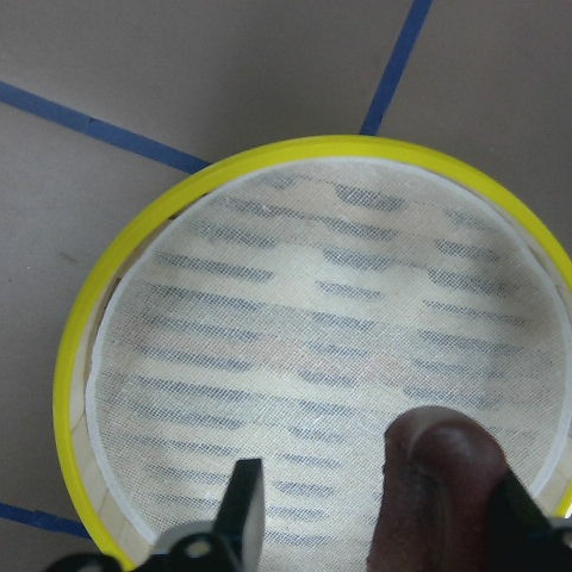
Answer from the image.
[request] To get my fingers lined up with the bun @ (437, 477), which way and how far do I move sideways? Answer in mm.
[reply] Right 18 millimeters.
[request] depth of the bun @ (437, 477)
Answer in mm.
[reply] Roughly 151 millimeters.
